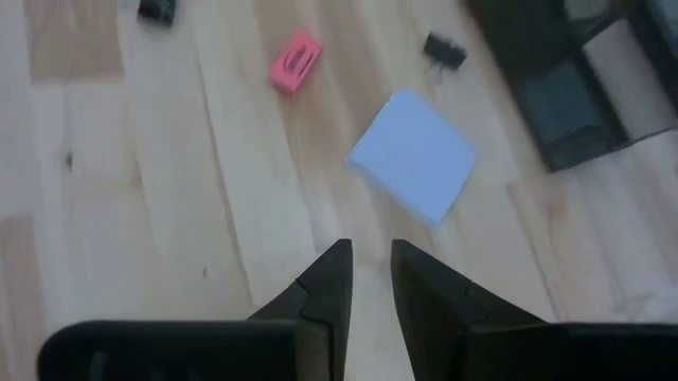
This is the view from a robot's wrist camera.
The real-world width of the eraser is close to 2.2 centimetres.
In the comparison between the clip and the organizer, the closer to the camera is the clip.
